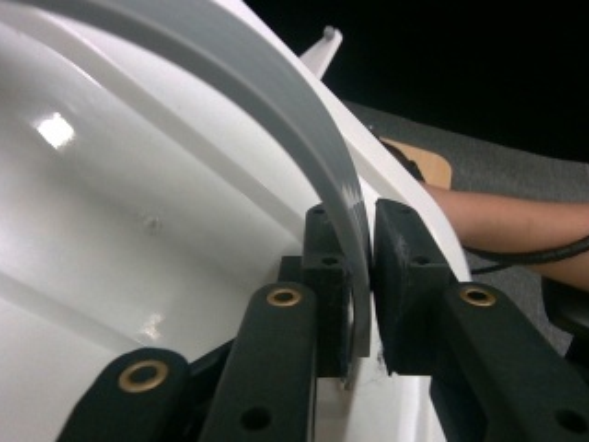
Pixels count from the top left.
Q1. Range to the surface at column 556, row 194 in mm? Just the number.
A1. 1340

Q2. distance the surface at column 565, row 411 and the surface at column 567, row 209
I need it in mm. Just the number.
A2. 339

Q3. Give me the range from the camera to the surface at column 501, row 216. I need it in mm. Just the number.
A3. 316

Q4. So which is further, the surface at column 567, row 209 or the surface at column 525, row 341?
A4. surface at column 567, row 209

